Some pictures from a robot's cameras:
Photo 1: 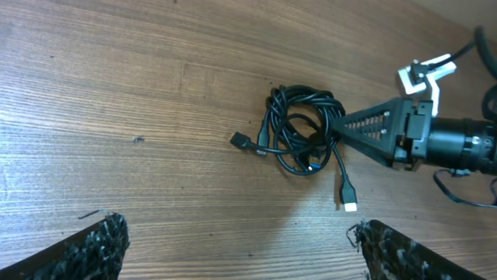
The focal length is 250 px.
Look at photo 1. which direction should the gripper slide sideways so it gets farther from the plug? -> left
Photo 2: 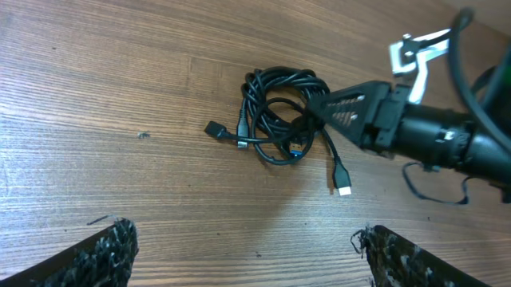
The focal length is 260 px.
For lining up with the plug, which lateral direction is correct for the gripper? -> right
